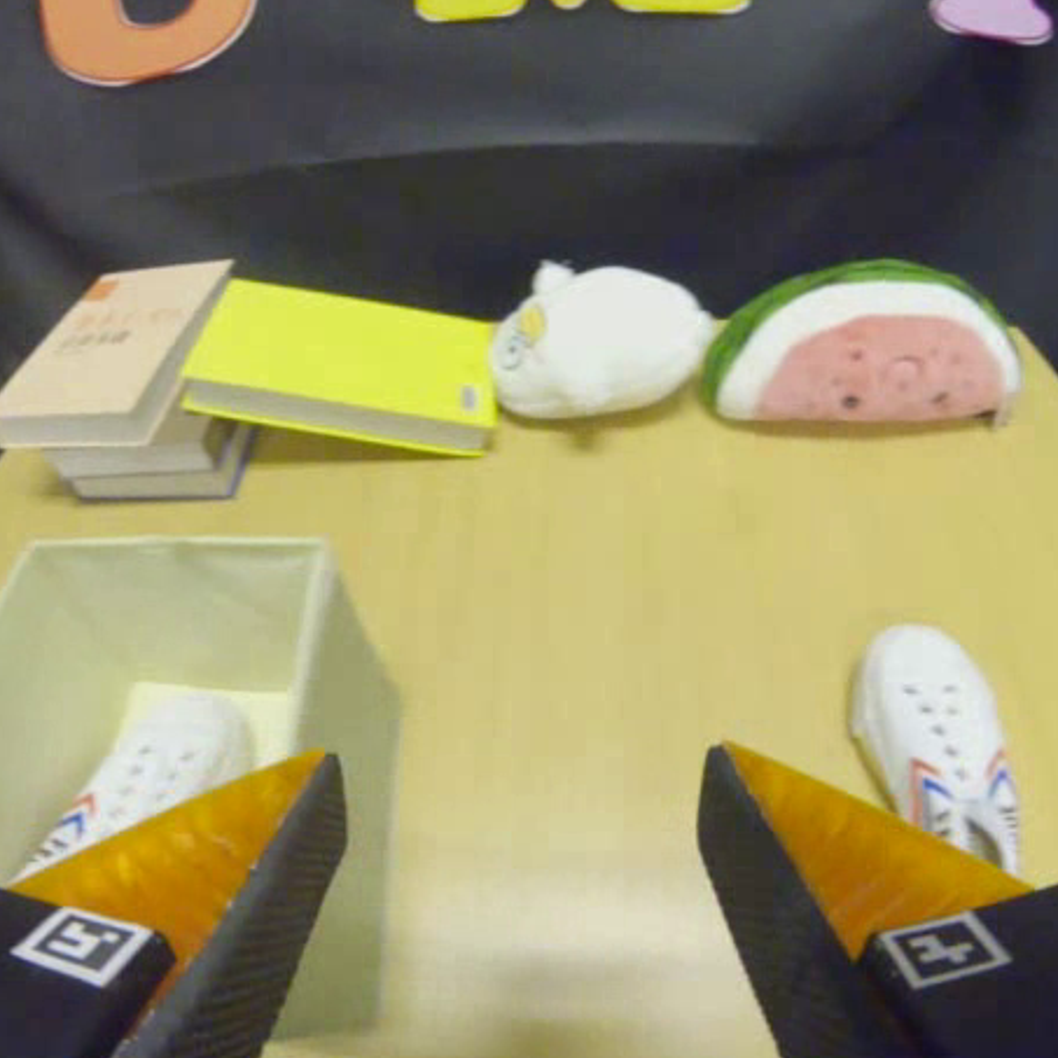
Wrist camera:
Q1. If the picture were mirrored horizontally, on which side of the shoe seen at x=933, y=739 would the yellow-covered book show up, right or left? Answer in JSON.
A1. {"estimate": "right"}

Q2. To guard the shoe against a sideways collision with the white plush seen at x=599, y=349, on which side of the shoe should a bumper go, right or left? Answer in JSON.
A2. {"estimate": "left"}

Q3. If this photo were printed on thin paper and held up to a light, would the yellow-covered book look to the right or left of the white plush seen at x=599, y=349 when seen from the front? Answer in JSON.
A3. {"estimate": "left"}

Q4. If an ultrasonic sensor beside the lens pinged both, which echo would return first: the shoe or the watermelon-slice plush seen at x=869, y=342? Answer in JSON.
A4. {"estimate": "the shoe"}

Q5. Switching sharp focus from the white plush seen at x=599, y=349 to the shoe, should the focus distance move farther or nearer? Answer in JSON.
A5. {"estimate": "nearer"}

